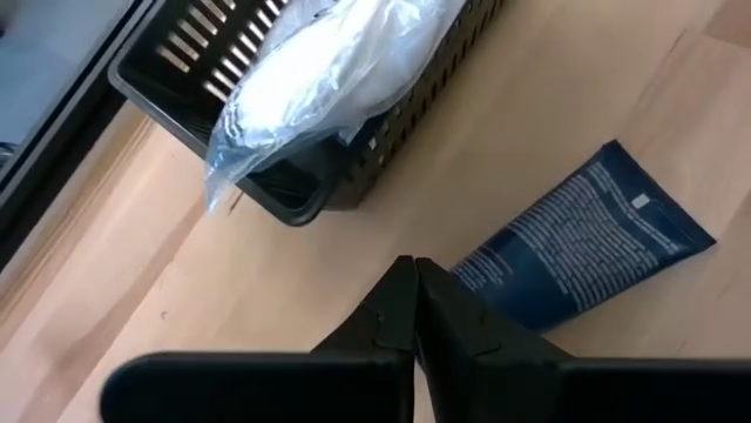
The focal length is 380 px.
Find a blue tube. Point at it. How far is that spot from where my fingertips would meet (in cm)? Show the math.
Where the fingertips would meet: at (413, 281), depth ~ 11.0 cm
Blue tube: at (606, 230), depth ~ 12.4 cm
Ahead = object depth - fingertip depth = 12.4 - 11.0 = 1.4 cm
Right of the fingertips ~ 6.5 cm
Down from the fingertips ~ -1.4 cm
Straight-line distance = sqrt(ahead**2 + right**2 + down**2) = sqrt(1.4**2 + 6.5**2 + (-1.4)**2) = 6.8 cm
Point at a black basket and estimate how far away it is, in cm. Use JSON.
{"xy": [185, 56], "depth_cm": 16.3}
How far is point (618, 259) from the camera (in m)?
0.121
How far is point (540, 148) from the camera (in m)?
0.149
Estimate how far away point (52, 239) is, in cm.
21.8
